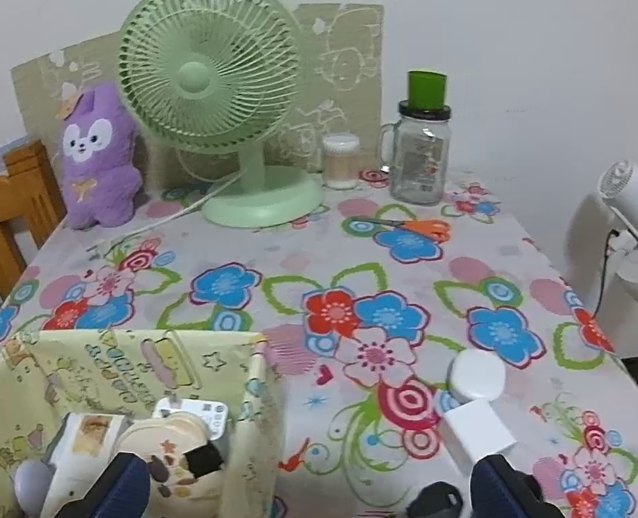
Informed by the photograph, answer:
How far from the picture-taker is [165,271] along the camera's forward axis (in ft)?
1.522

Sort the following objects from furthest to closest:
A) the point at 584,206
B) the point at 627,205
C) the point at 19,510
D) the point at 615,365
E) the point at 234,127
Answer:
the point at 584,206, the point at 627,205, the point at 234,127, the point at 615,365, the point at 19,510

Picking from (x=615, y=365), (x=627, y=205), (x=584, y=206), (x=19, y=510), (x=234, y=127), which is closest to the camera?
(x=19, y=510)

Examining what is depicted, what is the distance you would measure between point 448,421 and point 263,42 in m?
0.377

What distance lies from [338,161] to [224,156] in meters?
0.188

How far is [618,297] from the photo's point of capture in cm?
92.6

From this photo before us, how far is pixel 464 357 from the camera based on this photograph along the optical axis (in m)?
0.318

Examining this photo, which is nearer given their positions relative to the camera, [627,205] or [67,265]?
[67,265]

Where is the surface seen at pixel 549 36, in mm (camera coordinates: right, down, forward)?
(389, -407, 566)

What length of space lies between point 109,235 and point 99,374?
0.359m

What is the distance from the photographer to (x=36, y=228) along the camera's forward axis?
24.36 inches

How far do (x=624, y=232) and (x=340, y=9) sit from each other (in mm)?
610

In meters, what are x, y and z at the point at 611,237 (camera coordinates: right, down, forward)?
(0.536, -0.069, 0.631)

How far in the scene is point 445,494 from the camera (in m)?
0.233

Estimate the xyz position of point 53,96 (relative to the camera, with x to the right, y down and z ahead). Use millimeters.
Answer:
(-424, -292, 549)

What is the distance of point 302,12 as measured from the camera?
21.45 inches

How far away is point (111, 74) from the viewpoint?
0.552m

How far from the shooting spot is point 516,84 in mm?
620

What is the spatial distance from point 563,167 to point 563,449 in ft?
2.079

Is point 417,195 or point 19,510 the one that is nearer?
point 19,510

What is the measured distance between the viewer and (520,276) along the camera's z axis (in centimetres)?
43.9

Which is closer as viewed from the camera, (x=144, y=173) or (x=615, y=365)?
(x=615, y=365)

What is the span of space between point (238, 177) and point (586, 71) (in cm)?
64.5
